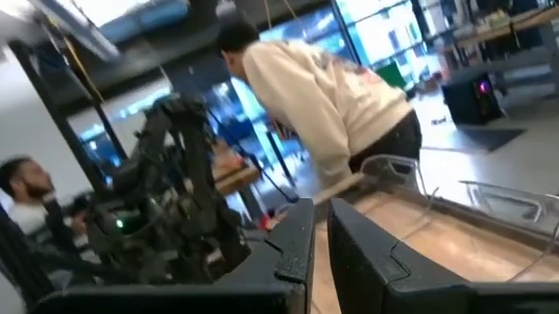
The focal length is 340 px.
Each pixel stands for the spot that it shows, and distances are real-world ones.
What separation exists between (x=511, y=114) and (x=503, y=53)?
0.623 meters

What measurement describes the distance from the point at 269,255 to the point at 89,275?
2.566 feet

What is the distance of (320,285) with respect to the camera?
20.15 inches

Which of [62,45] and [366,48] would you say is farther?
[366,48]

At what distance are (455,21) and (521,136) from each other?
1589 mm

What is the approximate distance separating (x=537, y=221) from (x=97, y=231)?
586 millimetres

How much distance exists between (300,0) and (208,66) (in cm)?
142.0

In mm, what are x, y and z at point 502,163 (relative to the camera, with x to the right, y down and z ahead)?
(1669, 47, 2471)

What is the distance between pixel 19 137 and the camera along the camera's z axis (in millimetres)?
3149

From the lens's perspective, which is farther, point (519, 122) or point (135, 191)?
point (519, 122)

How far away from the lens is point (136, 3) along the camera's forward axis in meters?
3.618

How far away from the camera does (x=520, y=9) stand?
2805mm

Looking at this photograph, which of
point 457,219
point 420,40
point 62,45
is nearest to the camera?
point 457,219

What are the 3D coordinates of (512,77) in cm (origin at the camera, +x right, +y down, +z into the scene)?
(243.7, -82.8, 344.7)

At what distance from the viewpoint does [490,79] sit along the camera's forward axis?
3389 millimetres

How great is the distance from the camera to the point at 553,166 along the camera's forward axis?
2130 mm

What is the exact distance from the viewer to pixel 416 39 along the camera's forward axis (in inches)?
167.63

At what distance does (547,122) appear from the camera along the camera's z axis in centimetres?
276.7

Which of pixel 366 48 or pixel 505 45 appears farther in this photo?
pixel 366 48

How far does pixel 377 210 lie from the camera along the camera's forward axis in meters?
0.666

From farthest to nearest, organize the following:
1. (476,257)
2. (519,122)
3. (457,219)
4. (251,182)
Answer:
(519,122), (251,182), (457,219), (476,257)

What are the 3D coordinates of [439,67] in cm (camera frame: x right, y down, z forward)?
(196.0, -109.6, 409.1)

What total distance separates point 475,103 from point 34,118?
4.178m
